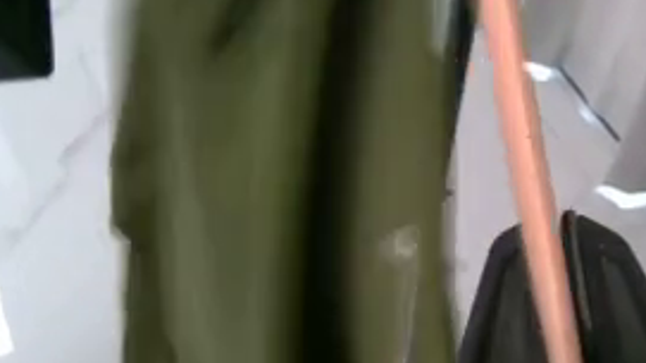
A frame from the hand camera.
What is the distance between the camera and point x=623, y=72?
1.501 meters
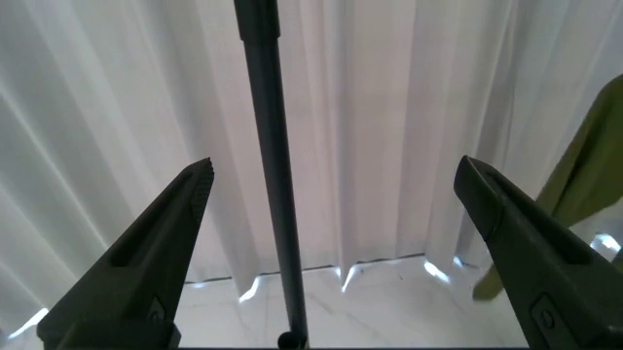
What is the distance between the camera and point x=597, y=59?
0.961 meters
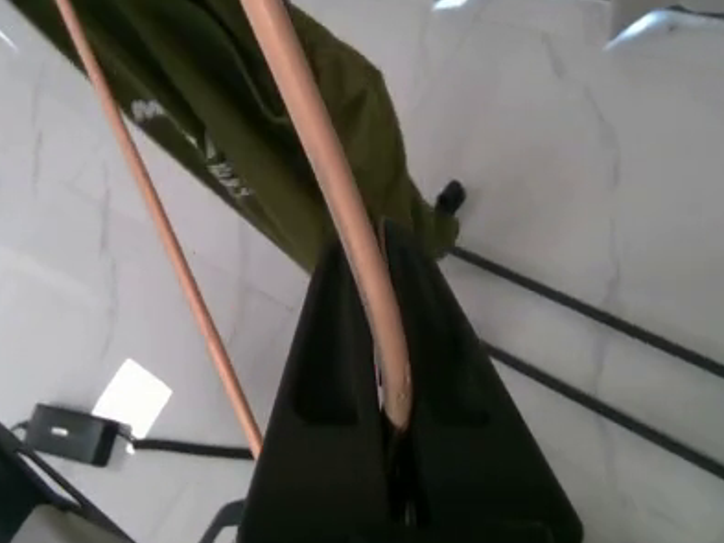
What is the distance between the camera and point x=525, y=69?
1.315 meters
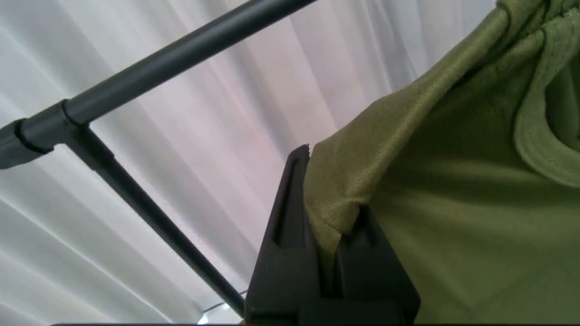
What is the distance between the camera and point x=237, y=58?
0.922 meters
